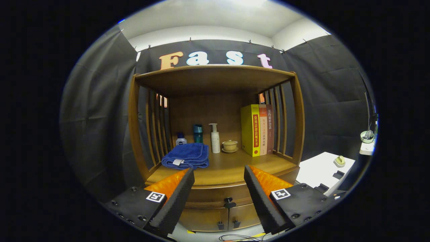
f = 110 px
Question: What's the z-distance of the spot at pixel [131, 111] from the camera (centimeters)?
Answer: ~26.2 cm

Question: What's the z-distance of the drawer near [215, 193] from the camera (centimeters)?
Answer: ~28.8 cm

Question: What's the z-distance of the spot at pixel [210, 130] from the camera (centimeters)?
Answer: ~65.7 cm

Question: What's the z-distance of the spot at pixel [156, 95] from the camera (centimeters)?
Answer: ~43.8 cm

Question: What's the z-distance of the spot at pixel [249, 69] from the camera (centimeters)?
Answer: ~31.2 cm

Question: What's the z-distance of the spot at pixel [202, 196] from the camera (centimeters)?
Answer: ~28.7 cm

